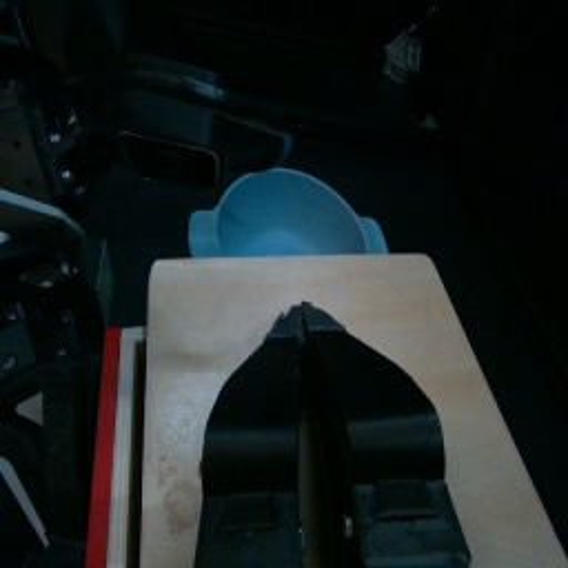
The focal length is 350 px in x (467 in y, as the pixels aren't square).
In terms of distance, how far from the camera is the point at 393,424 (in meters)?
0.073

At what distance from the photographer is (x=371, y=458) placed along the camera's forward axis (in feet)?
0.234

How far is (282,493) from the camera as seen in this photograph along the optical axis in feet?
0.235

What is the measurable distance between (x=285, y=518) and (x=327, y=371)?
32mm

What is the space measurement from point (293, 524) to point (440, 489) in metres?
0.031

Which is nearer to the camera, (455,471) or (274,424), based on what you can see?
(274,424)

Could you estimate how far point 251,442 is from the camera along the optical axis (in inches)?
2.84

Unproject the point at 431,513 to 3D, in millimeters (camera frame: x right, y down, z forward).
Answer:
(29, 34, 68)

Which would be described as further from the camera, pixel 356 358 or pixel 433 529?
pixel 356 358

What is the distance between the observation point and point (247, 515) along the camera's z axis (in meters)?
0.069

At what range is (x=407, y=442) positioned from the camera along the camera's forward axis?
7.2 cm

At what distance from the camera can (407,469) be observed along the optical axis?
71 millimetres

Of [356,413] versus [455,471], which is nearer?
[356,413]

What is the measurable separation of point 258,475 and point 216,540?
1.2 centimetres

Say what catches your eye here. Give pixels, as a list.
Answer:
- blue-grey bowl (278,216)

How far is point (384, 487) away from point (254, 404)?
0.031 m

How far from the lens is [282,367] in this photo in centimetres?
9.5

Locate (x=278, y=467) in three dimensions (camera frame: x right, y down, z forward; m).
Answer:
(-0.001, 0.028, 0.071)
